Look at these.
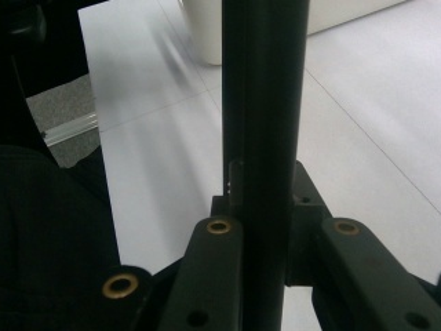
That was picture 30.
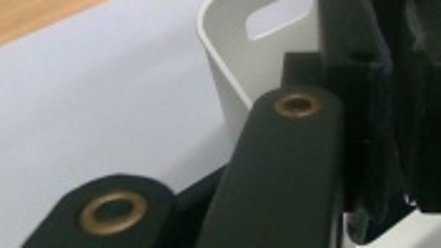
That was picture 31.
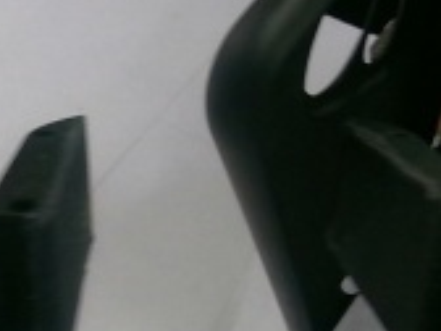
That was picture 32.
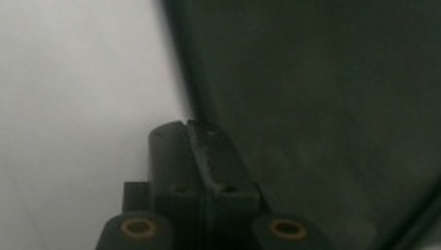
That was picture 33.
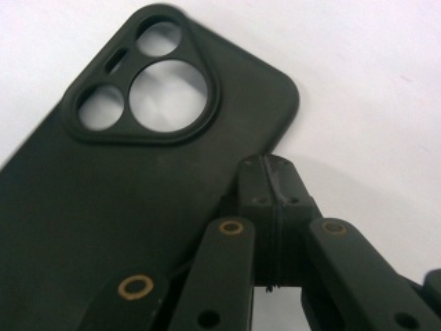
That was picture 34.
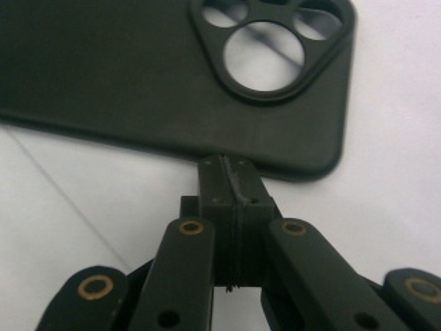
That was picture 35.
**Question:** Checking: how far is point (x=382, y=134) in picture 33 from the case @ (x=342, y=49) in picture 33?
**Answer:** around 0.022 m

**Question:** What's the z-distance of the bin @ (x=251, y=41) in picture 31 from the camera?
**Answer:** around 0.279 m

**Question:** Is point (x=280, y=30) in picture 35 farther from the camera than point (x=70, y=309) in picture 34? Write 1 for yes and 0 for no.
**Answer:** 1

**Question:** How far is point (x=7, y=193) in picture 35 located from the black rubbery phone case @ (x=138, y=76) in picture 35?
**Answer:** around 0.070 m

